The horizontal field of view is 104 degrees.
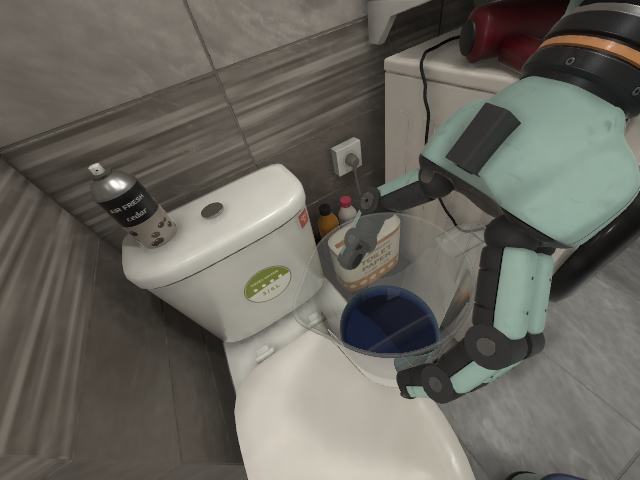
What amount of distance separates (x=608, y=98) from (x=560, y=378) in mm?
1039

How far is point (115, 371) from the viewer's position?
15.35 inches

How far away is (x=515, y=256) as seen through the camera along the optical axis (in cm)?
12.9

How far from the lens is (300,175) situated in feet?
2.360

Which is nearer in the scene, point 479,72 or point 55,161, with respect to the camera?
point 479,72

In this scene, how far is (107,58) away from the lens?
405mm

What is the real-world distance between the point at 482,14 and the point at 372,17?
0.864 feet

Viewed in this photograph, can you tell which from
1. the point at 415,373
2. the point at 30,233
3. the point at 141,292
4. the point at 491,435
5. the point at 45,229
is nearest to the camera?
the point at 415,373

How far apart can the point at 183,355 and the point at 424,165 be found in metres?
0.677

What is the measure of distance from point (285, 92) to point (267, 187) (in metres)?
0.237

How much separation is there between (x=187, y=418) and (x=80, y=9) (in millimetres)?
699

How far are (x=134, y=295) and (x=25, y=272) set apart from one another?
228mm

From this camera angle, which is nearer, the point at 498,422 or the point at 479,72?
the point at 479,72

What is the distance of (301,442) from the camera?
47.2cm

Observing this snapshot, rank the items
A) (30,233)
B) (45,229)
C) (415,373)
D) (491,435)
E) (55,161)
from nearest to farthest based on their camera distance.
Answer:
(415,373) → (30,233) → (45,229) → (55,161) → (491,435)

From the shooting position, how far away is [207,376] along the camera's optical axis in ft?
2.190

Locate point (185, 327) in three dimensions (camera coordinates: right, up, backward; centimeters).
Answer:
(-37.5, -24.4, -70.3)

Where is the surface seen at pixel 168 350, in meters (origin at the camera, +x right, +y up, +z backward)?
(-0.337, -0.246, -0.560)

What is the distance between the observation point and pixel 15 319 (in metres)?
0.294

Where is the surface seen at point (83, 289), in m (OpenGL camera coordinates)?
(-0.394, -0.083, -0.420)

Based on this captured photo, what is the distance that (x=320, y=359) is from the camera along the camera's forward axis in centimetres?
56.5

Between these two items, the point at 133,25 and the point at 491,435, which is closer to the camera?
the point at 133,25

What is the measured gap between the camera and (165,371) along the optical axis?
0.509 m
